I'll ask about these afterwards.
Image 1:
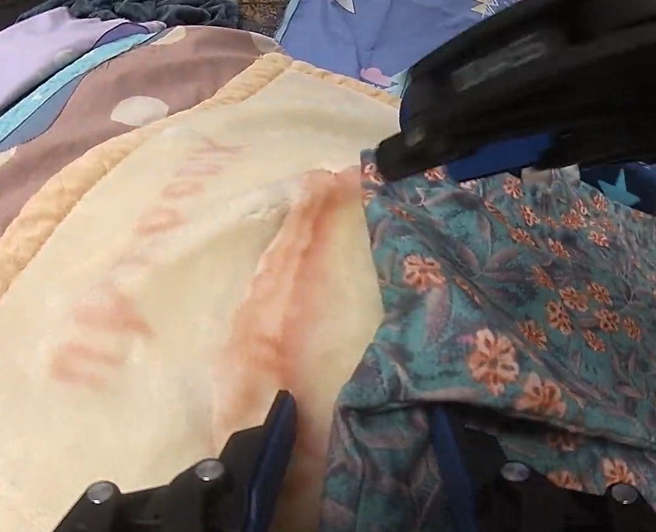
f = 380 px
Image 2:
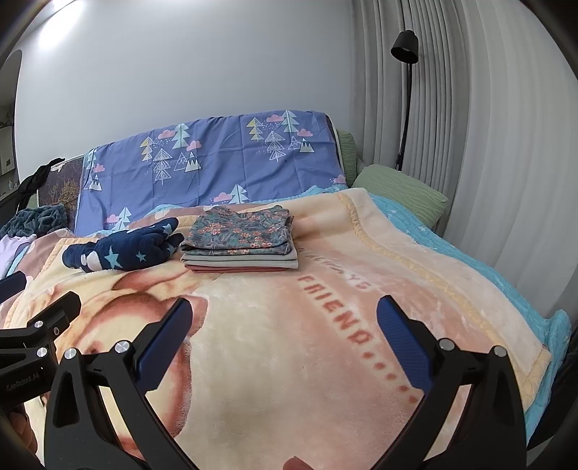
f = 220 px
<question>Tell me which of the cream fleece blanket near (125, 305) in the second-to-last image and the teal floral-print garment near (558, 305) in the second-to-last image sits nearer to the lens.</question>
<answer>the cream fleece blanket</answer>
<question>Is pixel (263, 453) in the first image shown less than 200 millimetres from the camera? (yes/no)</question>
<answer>yes</answer>
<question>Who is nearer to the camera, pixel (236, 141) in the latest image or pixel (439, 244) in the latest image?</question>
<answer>pixel (439, 244) in the latest image</answer>
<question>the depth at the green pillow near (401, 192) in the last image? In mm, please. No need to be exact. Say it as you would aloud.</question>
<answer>eight hundred fifty-six millimetres</answer>
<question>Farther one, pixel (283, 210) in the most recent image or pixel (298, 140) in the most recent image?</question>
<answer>pixel (298, 140) in the most recent image</answer>
